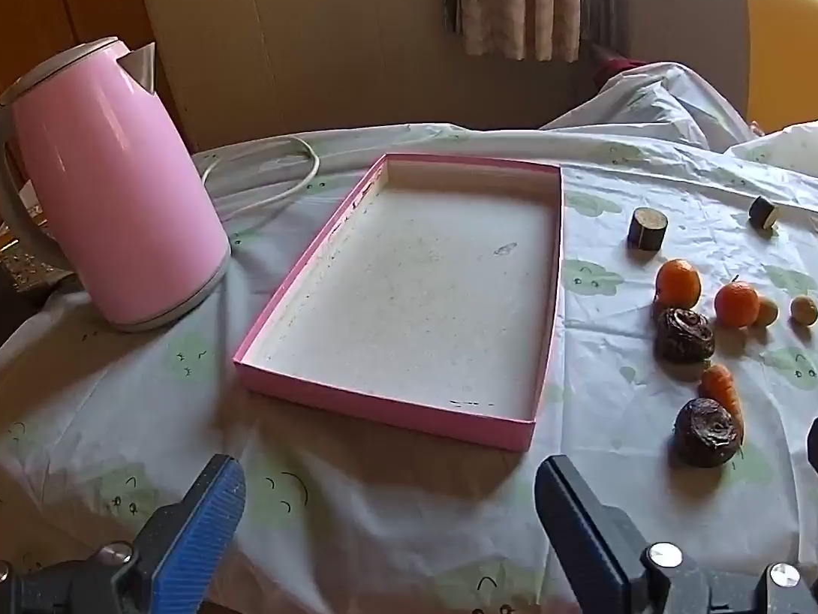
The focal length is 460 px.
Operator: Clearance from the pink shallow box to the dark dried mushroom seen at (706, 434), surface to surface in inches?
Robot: 3.4
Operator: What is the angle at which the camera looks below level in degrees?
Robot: 43
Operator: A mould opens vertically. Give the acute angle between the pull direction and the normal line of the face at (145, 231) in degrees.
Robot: 84
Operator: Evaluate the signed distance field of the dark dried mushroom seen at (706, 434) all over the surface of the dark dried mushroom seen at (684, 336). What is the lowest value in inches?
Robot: 1.9
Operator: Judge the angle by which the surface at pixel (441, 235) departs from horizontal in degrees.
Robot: 1
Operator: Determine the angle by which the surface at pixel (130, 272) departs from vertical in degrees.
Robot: 6
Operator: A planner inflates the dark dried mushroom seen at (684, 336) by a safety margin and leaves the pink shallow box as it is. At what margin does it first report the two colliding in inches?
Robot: 3.0
